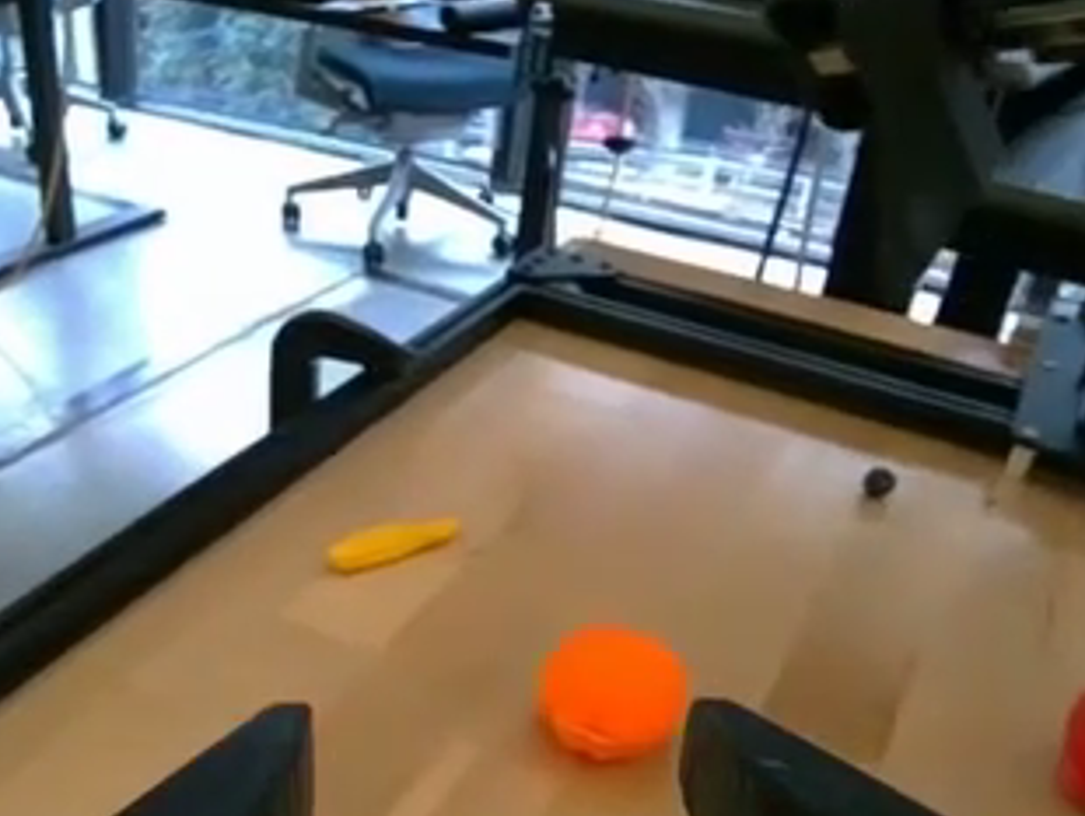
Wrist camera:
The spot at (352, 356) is 1.6 centimeters above the table.
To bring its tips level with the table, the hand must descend 21.3 centimeters.
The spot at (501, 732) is 0.0 centimeters above the table.
